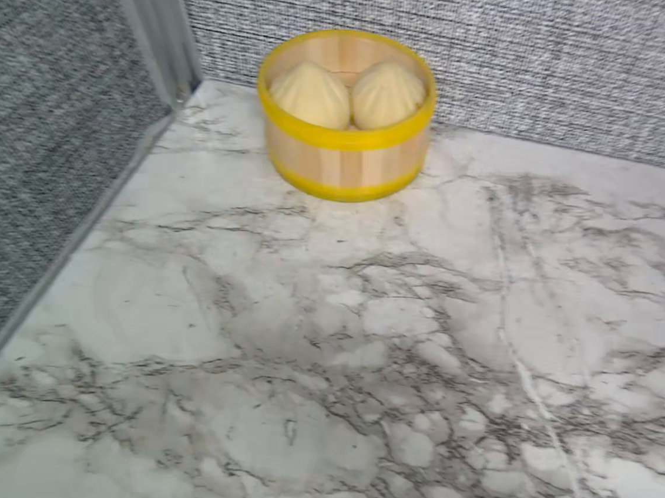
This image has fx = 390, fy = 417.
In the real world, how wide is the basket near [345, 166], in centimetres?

13.7 cm

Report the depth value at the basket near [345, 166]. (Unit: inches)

12.9 in

